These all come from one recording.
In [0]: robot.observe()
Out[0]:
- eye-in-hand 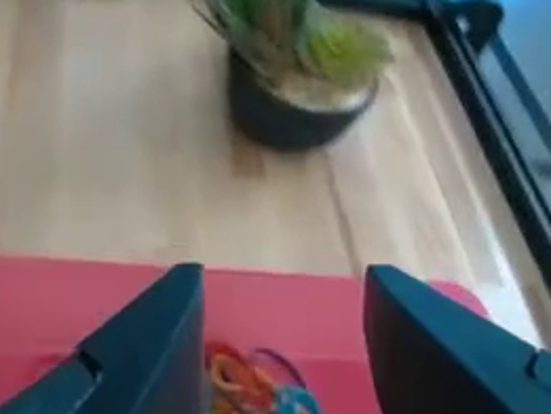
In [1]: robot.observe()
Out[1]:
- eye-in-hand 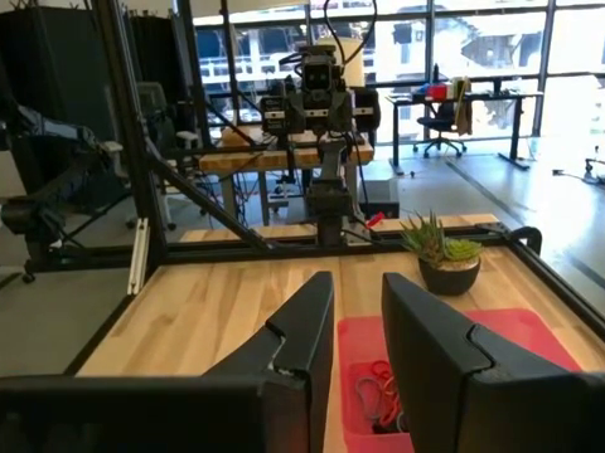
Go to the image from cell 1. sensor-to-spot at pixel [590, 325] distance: 561 millimetres.
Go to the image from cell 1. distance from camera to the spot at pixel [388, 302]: 99 millimetres.
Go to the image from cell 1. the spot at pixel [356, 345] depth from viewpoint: 538 millimetres.
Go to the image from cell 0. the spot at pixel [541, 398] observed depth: 69 millimetres.
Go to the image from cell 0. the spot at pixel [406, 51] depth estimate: 592 millimetres.
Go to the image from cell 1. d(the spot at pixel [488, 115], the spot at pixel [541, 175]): 979 millimetres.
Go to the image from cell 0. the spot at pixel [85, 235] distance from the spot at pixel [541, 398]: 336 millimetres.
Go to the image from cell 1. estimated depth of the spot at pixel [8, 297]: 2326 millimetres.
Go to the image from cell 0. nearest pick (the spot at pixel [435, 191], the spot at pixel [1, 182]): The spot at pixel [1, 182].
